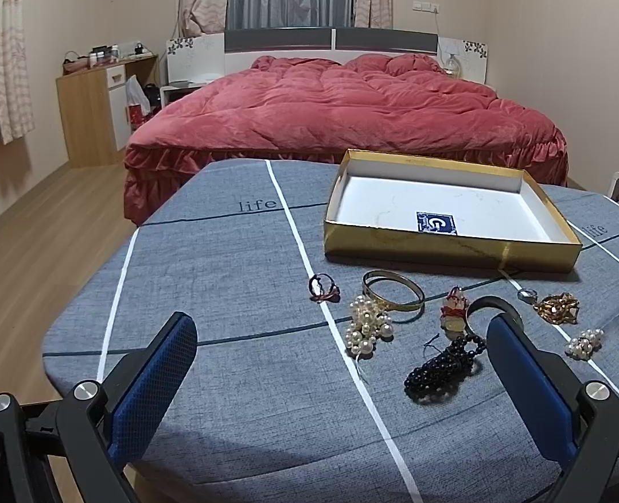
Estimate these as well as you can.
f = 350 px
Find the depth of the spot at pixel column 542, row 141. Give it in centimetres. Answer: Maybe 115.5 cm.
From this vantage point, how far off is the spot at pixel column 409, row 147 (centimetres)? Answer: Somewhere near 113.8 cm.
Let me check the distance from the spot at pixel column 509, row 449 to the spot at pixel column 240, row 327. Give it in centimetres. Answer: Best guess: 24.0 cm.
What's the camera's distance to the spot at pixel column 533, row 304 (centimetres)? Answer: 31.2 cm, roughly.
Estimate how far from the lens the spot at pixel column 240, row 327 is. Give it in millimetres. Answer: Estimated at 306 mm.
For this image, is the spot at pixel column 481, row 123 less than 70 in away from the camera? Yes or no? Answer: yes
